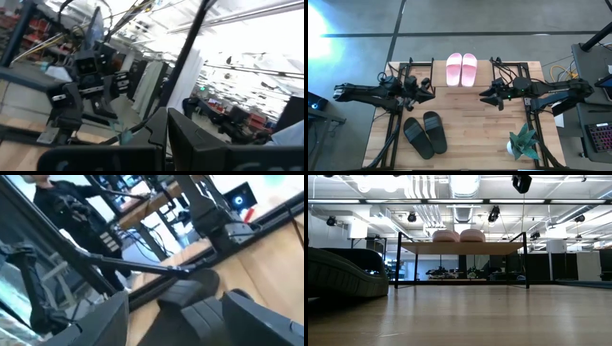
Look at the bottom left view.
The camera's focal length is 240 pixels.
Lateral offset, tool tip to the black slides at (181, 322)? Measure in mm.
38 mm right to line up with the black slides at (181, 322).
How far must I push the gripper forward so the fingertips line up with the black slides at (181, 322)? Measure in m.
0.331 m from the fingertips.
